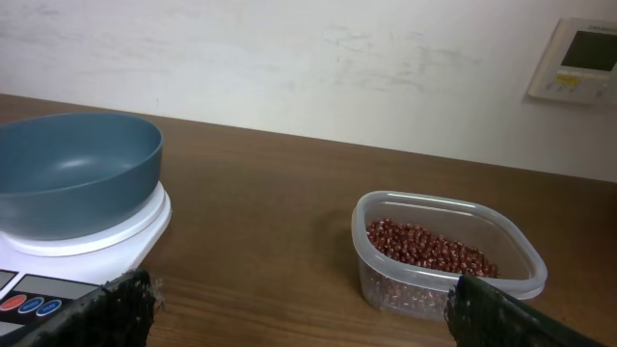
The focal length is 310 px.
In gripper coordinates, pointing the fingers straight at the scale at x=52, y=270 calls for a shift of 21.7 centimetres left and 11.4 centimetres down.
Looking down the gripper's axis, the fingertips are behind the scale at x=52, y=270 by 13.3 centimetres.
